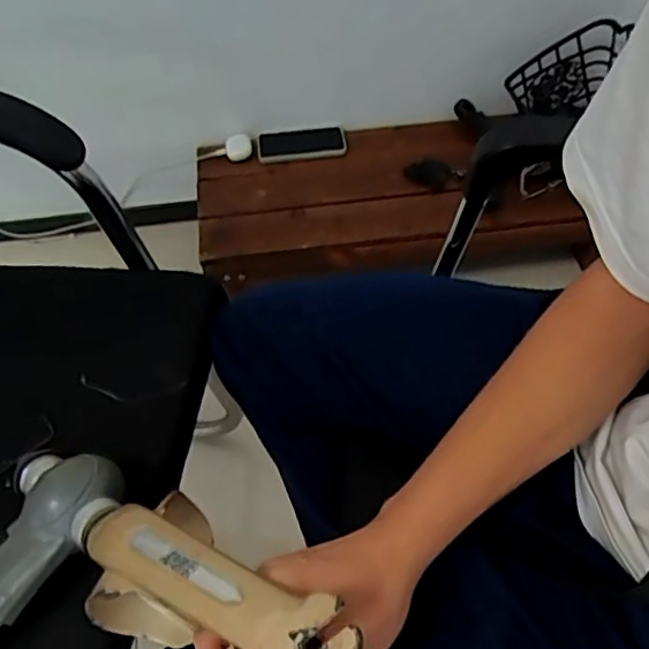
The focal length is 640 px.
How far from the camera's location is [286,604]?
0.33 meters

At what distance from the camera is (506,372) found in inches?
16.69

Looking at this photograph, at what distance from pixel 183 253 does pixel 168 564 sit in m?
1.18

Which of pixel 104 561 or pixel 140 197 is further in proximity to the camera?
pixel 140 197

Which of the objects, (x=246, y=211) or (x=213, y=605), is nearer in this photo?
(x=213, y=605)

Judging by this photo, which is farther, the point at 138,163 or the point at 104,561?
the point at 138,163

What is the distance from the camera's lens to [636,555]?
395mm

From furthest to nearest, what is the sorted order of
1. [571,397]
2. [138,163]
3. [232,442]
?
[138,163] > [232,442] > [571,397]

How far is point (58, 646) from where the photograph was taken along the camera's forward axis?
481 millimetres

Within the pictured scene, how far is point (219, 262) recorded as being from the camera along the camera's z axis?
107.4cm

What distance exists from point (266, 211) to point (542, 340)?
2.607 ft

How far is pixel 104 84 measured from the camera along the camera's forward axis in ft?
3.35

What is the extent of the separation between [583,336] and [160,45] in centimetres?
78.9

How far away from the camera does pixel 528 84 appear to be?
1168 mm

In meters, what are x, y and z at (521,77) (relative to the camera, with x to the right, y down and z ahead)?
(0.362, -0.452, 1.154)

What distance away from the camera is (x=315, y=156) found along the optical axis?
3.945 ft

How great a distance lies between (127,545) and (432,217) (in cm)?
85.2

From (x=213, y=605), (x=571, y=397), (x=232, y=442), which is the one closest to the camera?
(x=213, y=605)

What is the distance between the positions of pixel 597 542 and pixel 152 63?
896 mm

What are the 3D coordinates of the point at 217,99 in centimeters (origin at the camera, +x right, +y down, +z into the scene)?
(-18.4, -38.8, 111.4)

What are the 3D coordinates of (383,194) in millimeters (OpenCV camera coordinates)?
(107, -235, 1150)

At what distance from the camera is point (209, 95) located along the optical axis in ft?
3.60

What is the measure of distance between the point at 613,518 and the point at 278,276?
2.593ft
